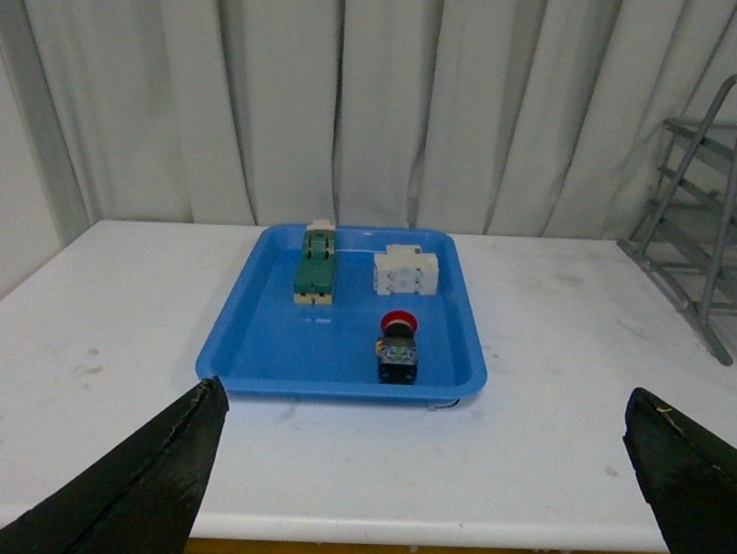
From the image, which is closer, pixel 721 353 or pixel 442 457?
pixel 442 457

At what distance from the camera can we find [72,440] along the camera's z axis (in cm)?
40.8

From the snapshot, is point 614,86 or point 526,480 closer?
point 526,480

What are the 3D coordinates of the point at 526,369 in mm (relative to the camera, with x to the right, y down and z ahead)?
(161, 94, 500)

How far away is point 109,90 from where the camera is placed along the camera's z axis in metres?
0.636

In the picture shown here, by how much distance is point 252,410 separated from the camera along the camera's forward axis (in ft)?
1.455

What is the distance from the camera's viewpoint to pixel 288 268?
649mm

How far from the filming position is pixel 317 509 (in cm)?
36.0

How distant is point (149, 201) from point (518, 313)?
545 mm

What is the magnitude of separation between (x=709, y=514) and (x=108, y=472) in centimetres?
9.2

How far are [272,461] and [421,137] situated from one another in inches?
17.75

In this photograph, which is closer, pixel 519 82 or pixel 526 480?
pixel 526 480

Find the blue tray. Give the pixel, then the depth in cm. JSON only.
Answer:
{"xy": [263, 334], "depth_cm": 53.2}

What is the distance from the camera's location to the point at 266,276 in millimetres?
619

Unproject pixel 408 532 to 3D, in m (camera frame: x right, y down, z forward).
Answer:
(0.029, 0.182, 0.351)

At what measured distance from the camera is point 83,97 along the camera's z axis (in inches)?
25.30

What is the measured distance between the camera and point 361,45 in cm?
59.6

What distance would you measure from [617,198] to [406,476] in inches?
21.18
